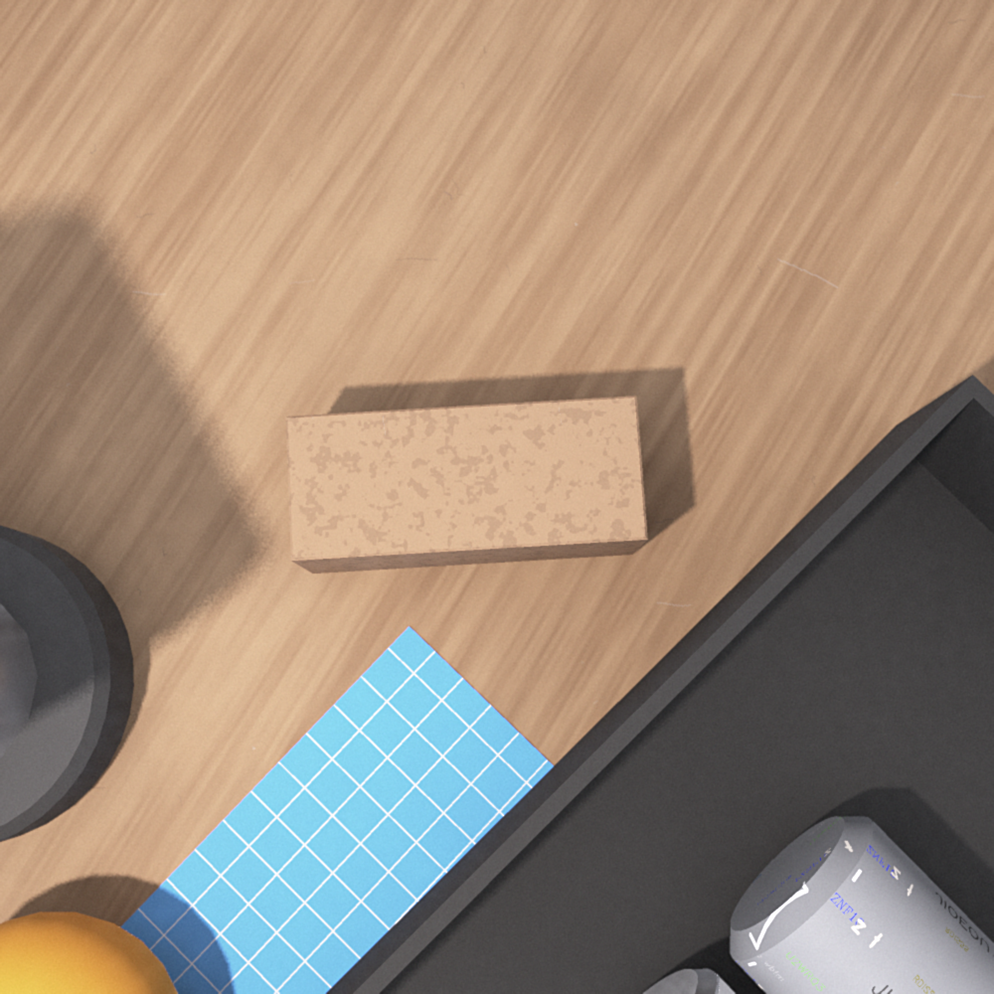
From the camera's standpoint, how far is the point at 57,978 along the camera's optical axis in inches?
14.47

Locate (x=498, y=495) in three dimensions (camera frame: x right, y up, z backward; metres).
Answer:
(0.000, 0.000, -0.405)

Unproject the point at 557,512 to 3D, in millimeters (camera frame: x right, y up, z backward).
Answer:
(19, -5, -404)

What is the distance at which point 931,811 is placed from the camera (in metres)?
0.43

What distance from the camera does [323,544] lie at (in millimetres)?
403

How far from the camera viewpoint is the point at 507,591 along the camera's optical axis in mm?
450

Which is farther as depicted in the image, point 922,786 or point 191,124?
point 191,124

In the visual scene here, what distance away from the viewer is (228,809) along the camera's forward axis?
43.9cm

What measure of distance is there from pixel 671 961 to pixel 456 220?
269 mm

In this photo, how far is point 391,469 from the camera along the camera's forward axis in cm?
40.6

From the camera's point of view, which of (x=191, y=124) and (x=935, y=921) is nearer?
(x=935, y=921)

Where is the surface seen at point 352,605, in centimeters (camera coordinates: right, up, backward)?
(-5.0, -3.8, -44.9)

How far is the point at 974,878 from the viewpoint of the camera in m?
0.43

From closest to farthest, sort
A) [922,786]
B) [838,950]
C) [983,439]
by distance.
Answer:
1. [838,950]
2. [983,439]
3. [922,786]

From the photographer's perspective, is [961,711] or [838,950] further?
[961,711]

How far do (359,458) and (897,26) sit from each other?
0.862ft

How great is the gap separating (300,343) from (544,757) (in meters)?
0.17

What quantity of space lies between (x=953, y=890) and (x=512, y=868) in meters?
0.15

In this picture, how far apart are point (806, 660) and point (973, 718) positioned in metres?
0.06

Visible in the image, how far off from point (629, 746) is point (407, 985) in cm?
10.8

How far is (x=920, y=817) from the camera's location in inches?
17.10

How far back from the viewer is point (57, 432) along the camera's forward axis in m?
0.46

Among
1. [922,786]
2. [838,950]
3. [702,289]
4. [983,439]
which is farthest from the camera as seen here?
[702,289]
